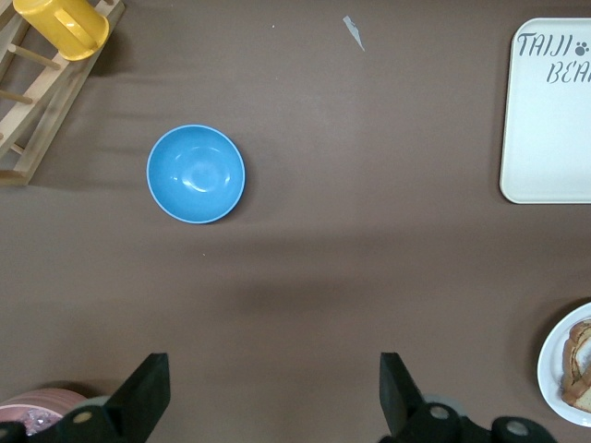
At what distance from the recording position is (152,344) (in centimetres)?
58.4

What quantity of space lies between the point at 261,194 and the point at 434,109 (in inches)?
11.39

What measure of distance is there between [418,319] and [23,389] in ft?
2.189

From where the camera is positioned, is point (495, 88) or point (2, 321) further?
point (2, 321)

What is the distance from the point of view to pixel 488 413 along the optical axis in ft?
2.003

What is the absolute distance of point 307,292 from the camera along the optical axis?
0.573 m

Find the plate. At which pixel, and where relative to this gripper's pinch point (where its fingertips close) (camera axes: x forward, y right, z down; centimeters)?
[551,357], offset (41.6, 42.5, 15.4)

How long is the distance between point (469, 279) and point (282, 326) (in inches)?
12.27

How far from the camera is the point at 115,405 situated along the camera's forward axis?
0.114 meters

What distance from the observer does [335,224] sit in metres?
0.557

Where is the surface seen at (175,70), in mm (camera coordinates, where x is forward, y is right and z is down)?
(522, -180, -228)

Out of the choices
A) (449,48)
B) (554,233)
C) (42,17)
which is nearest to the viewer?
(42,17)

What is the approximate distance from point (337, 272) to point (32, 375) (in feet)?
1.752

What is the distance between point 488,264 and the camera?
0.570m

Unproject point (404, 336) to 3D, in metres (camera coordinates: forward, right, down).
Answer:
(0.586, 0.173, 0.182)

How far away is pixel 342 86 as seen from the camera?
1.729ft

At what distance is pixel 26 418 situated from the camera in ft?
1.713

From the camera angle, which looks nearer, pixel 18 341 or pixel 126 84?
pixel 126 84
